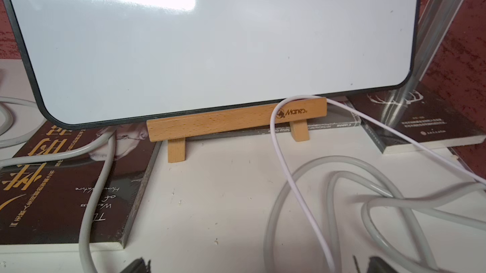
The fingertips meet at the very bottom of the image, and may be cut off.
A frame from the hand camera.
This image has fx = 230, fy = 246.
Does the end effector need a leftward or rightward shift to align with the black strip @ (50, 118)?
Left.
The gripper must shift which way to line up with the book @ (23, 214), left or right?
Left.
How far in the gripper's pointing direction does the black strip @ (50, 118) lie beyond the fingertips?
About 13.3 cm.
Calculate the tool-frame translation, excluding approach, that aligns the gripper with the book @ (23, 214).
Left: 20.4 cm, down: 5.5 cm.
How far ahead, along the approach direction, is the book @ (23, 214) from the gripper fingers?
About 8.8 cm.
